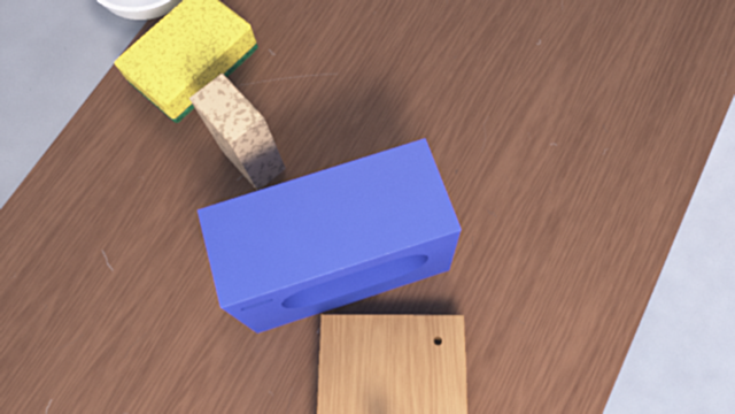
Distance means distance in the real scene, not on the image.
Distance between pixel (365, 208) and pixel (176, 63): 20cm
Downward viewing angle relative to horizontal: 70°
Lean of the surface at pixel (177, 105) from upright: 0°
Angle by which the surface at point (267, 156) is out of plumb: 0°
